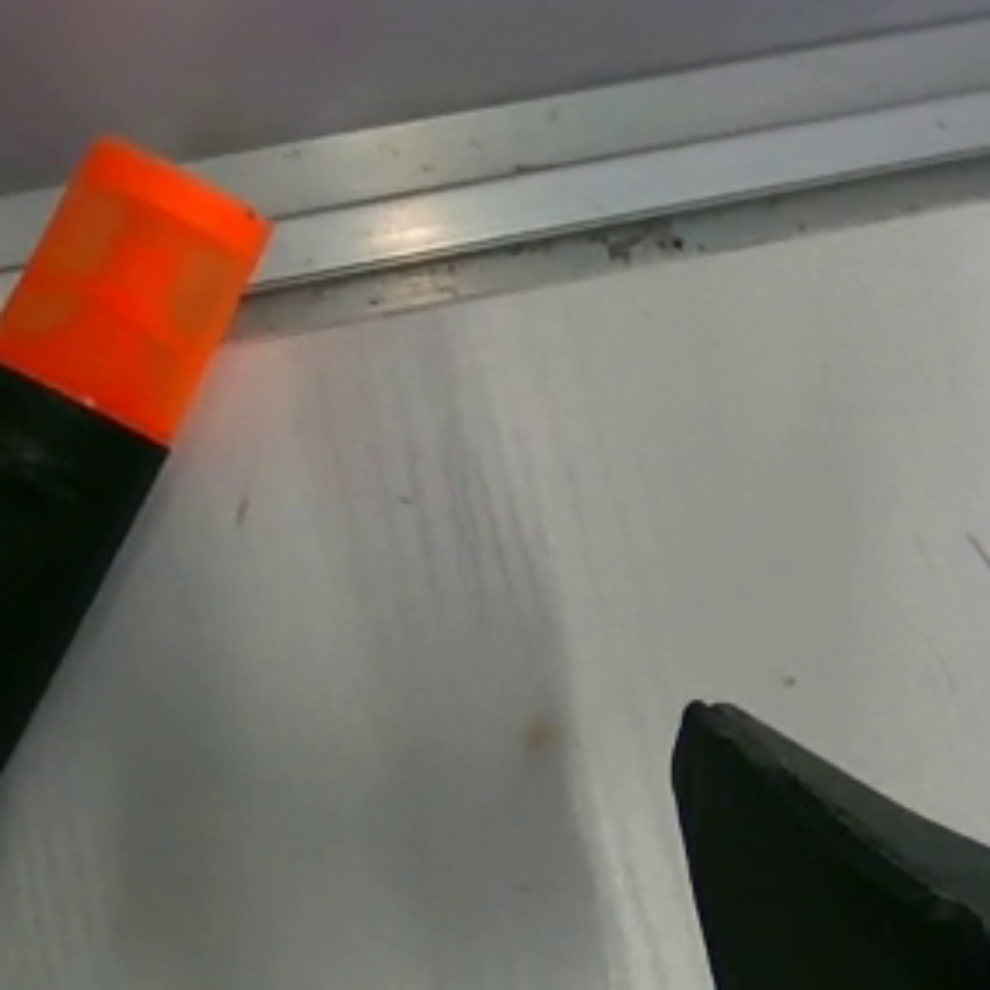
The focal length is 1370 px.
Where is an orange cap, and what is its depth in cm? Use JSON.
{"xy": [138, 274], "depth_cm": 17.2}
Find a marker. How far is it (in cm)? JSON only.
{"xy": [57, 428], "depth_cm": 16.8}
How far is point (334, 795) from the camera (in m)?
0.18
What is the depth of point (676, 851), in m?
0.19
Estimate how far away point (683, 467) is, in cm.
18.9
